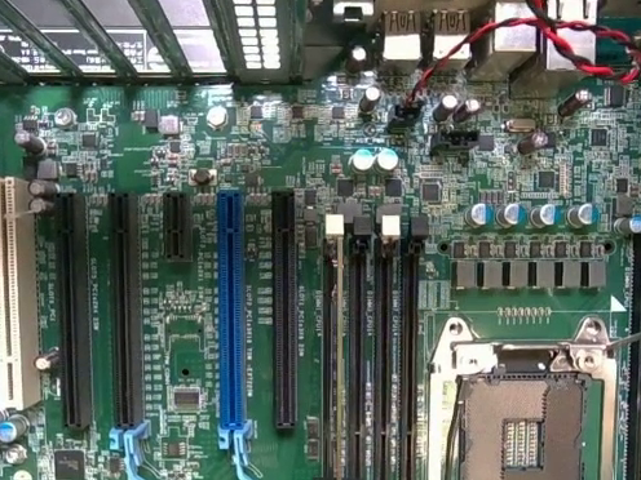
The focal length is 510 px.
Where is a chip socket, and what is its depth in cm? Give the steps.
Position in the image: (522, 420)
Edges: (462, 445), (580, 445)
Span in pixels = 580 - 462 = 118 px
Real span ≈ 4.9 cm
Depth = focal length · real span / span in pixels = 510 · 4.9 / 118 = 21.2 cm
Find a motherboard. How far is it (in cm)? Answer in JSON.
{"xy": [238, 293], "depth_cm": 19.3}
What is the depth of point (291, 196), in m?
0.190
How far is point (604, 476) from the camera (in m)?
0.207
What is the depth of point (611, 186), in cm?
20.1
